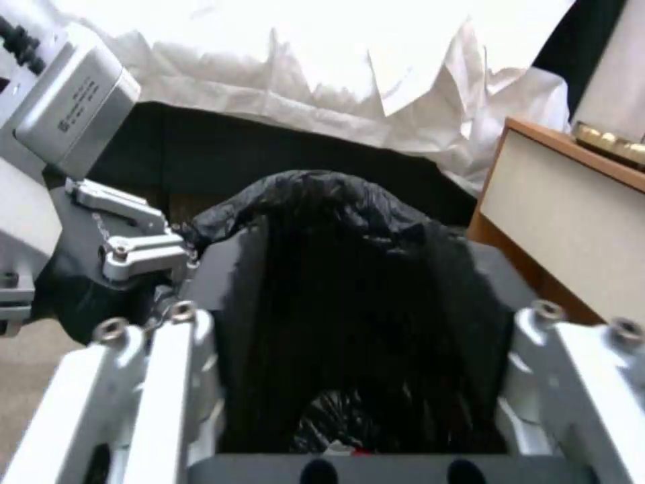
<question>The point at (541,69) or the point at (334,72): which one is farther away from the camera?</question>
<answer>The point at (541,69)</answer>
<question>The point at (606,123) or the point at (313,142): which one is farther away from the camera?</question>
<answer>The point at (606,123)</answer>
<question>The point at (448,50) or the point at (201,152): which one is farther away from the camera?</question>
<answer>The point at (201,152)</answer>
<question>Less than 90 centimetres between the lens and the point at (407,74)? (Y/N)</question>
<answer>Y</answer>
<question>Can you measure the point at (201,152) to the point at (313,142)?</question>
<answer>~22.7 centimetres</answer>
